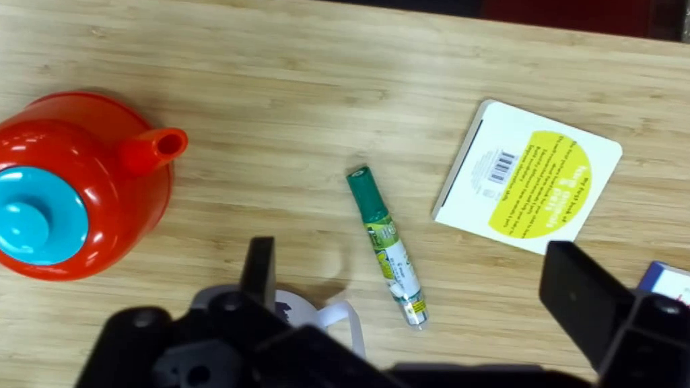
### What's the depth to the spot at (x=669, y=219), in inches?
The camera is 15.3in from the spot at (x=669, y=219).

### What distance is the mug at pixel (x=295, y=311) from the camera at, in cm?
Its depth is about 35.2cm.

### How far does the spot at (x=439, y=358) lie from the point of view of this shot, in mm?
Its depth is about 425mm.

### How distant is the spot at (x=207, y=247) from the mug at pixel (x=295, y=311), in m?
Best guess: 0.083m.

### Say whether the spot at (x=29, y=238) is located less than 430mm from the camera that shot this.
yes

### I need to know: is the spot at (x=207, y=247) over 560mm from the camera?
no

